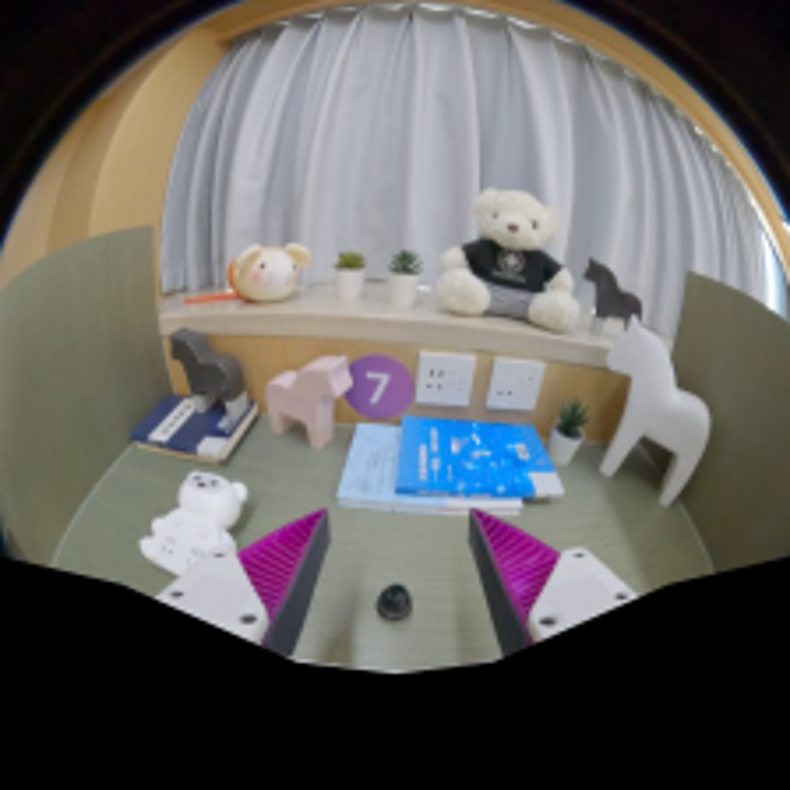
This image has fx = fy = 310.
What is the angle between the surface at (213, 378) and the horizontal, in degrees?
88 deg.
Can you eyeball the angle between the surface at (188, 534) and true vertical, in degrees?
79 deg.
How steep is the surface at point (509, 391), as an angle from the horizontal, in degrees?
89 deg.
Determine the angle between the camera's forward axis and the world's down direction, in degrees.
62 deg.
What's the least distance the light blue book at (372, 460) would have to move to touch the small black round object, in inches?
6 in.
